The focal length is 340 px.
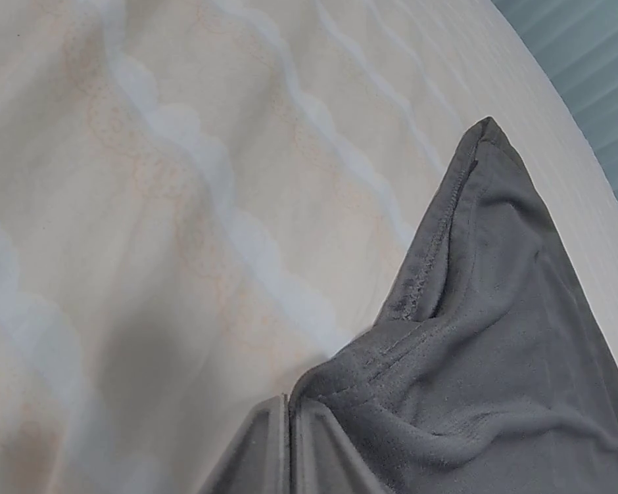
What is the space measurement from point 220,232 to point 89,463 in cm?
7.8

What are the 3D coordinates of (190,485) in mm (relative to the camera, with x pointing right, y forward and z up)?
(-32, 81, -67)

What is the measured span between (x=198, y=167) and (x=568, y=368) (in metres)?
0.272

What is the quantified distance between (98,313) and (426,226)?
0.159 metres

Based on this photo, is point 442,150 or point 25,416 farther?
point 442,150

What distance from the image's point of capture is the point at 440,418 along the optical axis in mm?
133

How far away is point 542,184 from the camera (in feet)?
1.165

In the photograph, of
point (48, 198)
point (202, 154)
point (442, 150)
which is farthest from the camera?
point (442, 150)

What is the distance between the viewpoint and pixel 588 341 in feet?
0.793

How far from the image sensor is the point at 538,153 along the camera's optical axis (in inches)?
15.59

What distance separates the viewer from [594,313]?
342mm

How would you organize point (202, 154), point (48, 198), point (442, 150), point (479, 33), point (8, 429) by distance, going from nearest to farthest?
1. point (8, 429)
2. point (48, 198)
3. point (202, 154)
4. point (442, 150)
5. point (479, 33)

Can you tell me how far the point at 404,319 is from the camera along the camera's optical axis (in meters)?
0.141

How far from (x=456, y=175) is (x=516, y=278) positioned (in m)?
0.078

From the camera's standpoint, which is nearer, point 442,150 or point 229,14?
point 229,14

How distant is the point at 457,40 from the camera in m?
0.368

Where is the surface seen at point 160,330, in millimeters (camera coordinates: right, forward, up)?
(-42, 91, -24)

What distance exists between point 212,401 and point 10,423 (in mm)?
56

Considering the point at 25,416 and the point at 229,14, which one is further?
the point at 229,14

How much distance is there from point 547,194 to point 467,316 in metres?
0.306

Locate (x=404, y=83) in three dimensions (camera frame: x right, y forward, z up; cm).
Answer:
(7.0, 22.8, 11.8)

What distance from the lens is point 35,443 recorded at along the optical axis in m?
0.064

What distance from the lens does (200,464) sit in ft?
0.278
